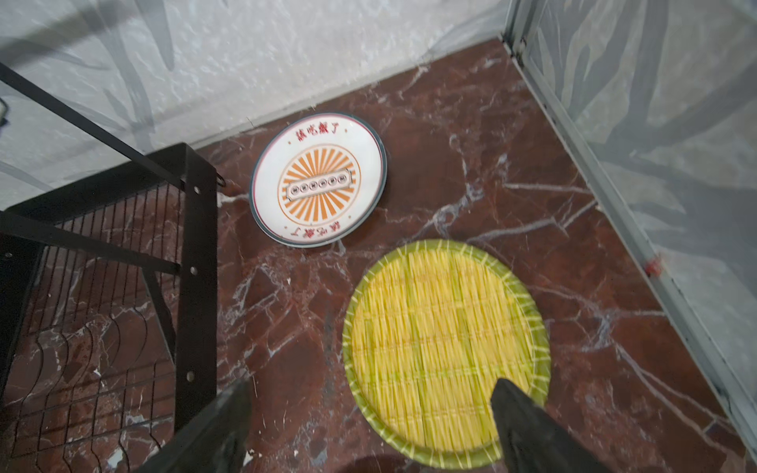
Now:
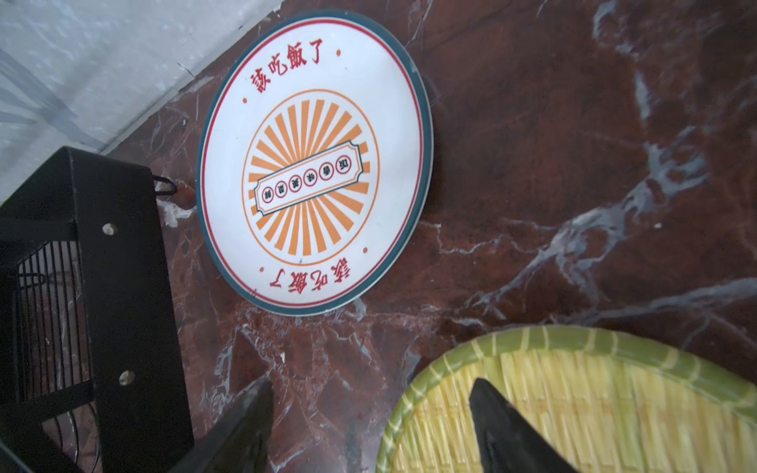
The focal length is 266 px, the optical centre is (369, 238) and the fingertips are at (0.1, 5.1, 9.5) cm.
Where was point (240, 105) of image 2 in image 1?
[286, 145]
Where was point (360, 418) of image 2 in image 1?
[335, 310]
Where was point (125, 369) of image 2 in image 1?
[193, 266]
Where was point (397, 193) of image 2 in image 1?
[368, 192]
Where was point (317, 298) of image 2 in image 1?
[320, 238]
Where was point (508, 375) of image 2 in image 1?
[411, 264]
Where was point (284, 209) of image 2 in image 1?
[304, 198]
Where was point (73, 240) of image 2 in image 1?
[180, 190]
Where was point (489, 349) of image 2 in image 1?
[403, 250]
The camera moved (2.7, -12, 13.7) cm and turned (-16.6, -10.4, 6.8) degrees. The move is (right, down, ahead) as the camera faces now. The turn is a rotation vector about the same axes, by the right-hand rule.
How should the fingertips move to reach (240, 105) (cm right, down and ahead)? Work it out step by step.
In image 1: (286, 145)
Lens distortion: small
Without the rotation = (286, 145) rotated by (16.6, 10.4, -6.8) degrees = (312, 63)
Shift in x = 312 - 240 = 72 px
Pixels from centre = 312 - 369 = -57 px
Depth = (focal length · move right - pixels from centre · move ahead) / shift = (266 · 2.7 - (-57) · 13.7) / 72 = (718.2 - (-780.9)) / 72 = 1499.1 / 72 = 20.8 cm
Right of the camera ≈ -10.1 cm
Down from the camera ≈ -9.7 cm
Offset = (right, down, depth) - fingertips = (-10.1, -9.7, 20.8) - (0.1, 5.1, 9.5) = (-10.2, -14.8, 11.3) cm
If I closed now, would that point be between the fingertips? no
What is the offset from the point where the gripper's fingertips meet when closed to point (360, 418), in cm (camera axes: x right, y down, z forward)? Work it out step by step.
In image 1: (335, 310)
Lens distortion: small
Without the rotation = (335, 310) rotated by (16.6, 10.4, -6.8) degrees = (388, 232)
Shift in y = 232 - 418 = -186 px
Pixels from centre = 232 - 238 = -6 px
Depth = (focal length · move down - pixels from centre · move ahead) / shift = (266 · (-12) - (-6) · 13.7) / (-186) = (-3192 - (-82.2)) / (-186) = -3109.8 / (-186) = 16.7 cm
Right of the camera ≈ -0.5 cm
Down from the camera ≈ 10.6 cm
Offset = (right, down, depth) - fingertips = (-0.5, 10.6, 16.7) - (0.1, 5.1, 9.5) = (-0.6, 5.5, 7.2) cm
If I closed now, would that point be between the fingertips? no
